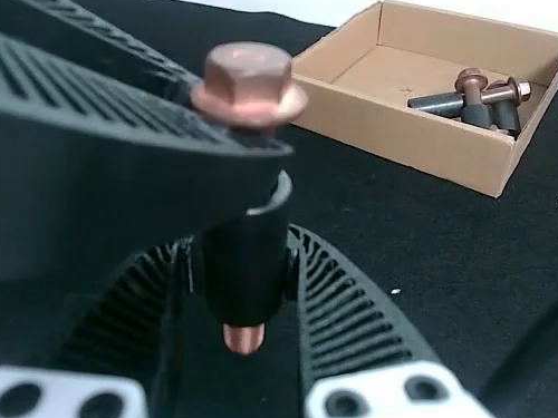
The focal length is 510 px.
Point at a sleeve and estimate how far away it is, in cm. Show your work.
Pixel: (239, 262)
Endpoints: (200, 246), (286, 251)
Apparent size = √((286 - 200)² + (251 - 246)²) = 86 px
True size ≈ 2.0 cm
Depth = focal length · true size / apparent size = 510 · 2.0 / 86 = 11.9 cm
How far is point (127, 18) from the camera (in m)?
0.540
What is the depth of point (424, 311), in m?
0.230
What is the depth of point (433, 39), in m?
0.418
